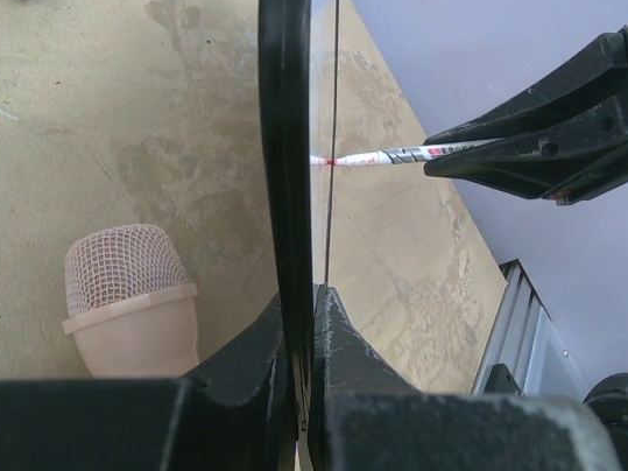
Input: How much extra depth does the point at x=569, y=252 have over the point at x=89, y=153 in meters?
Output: 0.332 m.
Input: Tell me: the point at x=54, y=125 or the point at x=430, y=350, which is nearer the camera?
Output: The point at x=54, y=125.
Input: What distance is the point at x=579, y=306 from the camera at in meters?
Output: 0.575 m.
